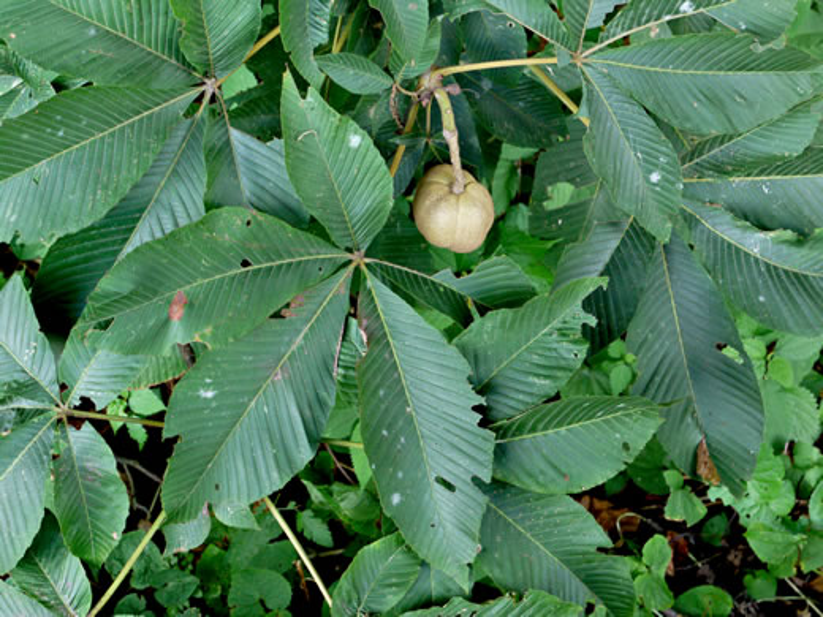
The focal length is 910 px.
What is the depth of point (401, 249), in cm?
56.1
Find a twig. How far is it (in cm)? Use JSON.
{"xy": [491, 65], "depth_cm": 49.0}
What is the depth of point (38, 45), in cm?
44.1
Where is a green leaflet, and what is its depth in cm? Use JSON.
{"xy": [421, 431], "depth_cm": 44.4}
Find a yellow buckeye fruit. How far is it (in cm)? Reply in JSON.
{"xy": [453, 211], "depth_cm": 53.2}
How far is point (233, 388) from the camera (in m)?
0.439
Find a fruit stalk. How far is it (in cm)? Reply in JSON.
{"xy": [450, 138], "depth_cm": 49.6}
